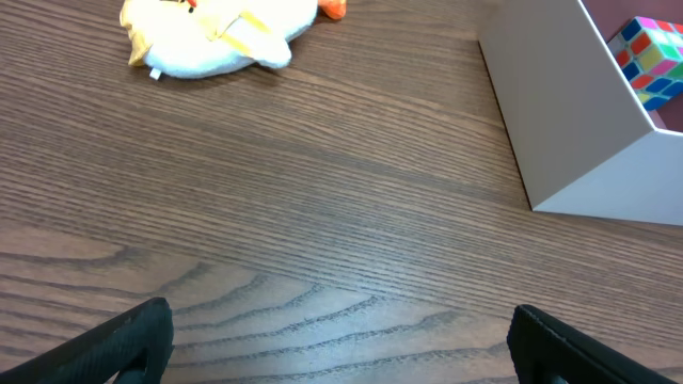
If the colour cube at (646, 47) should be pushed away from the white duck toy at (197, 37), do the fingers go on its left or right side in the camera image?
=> Left
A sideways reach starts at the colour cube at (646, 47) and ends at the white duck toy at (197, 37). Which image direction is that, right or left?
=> Left
